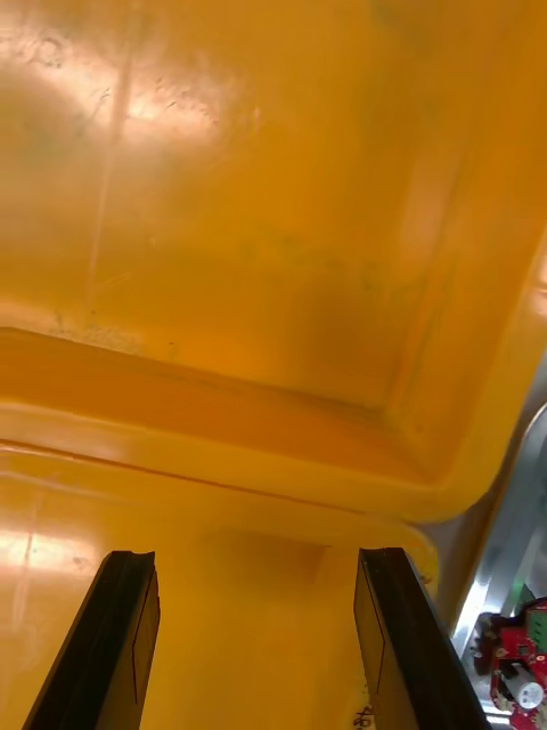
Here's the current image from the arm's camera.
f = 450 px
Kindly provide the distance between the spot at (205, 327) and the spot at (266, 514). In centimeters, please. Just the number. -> 9.0
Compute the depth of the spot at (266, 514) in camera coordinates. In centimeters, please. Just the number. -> 16.1
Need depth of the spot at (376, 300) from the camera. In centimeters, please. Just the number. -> 21.3
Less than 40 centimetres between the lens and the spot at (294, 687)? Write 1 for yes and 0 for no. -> 1
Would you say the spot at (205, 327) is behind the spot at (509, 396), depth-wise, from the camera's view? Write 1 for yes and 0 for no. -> 1
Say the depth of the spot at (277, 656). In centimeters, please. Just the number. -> 25.9
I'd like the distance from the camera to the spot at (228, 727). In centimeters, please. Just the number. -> 26.8
